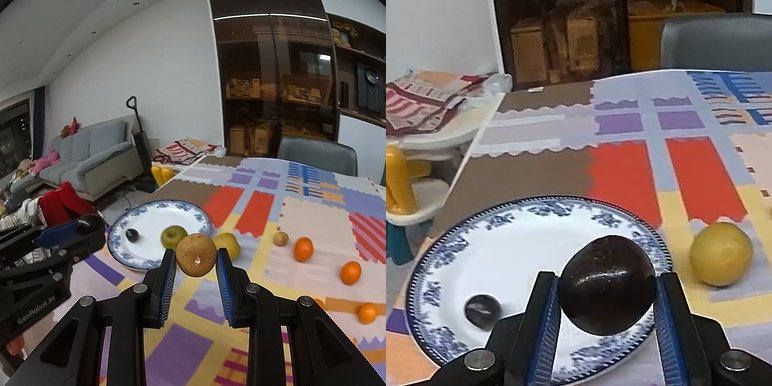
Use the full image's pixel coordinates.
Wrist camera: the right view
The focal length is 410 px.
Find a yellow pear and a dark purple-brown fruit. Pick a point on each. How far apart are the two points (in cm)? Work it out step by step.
Yellow pear: pixel (721, 252), depth ~ 28.8 cm
Dark purple-brown fruit: pixel (608, 283), depth ~ 10.7 cm
Difference across the image ~ 8.7 cm
Depth difference = 28.8 - 10.7 = 18.1 cm
Straight-line distance = sqrt(difference across the image**2 + depth difference**2) = sqrt(8.7**2 + 18.1**2) = 20.1 cm
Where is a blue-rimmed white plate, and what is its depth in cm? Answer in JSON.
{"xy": [511, 254], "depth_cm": 35.1}
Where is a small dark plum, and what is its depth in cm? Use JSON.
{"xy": [483, 310], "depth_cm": 27.1}
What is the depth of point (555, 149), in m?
0.525
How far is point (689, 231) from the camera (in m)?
0.367
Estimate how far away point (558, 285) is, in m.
0.114
